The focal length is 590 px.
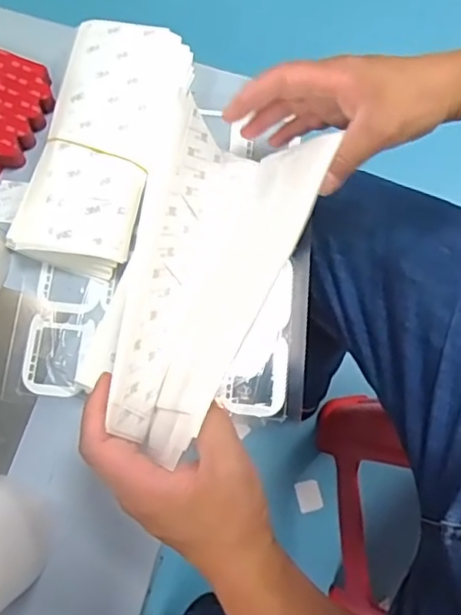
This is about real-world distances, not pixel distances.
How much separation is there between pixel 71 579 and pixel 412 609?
0.25 metres

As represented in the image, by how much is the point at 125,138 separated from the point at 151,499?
0.947 feet

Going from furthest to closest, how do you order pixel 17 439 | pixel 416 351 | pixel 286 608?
pixel 416 351 > pixel 17 439 > pixel 286 608

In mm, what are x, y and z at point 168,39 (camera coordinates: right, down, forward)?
(-55, -235, 506)

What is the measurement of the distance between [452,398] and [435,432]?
1.21 inches

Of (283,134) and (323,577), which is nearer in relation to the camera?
(283,134)

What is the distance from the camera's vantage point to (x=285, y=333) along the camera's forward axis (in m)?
0.48

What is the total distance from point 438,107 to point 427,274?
0.505 ft

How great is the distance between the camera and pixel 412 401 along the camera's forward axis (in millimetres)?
495

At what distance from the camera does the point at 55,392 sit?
45.9 centimetres

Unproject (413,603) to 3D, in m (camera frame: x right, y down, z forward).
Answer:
(0.132, 0.213, 0.444)

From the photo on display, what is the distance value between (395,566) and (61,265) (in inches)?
30.20

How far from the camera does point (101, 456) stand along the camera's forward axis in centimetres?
33.0

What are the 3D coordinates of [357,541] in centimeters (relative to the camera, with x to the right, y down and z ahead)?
(17.4, 32.1, 83.9)

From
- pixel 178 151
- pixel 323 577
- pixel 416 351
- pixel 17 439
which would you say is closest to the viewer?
pixel 178 151

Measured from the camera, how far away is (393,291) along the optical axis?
1.697 ft

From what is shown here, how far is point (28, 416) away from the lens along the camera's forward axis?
45.2cm

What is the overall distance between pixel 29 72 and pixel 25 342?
237 millimetres

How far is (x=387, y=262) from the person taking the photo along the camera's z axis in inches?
20.57

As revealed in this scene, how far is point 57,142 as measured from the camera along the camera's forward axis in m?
0.48

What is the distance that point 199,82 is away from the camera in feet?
1.75

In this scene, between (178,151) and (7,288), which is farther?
(7,288)

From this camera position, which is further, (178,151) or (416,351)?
(416,351)
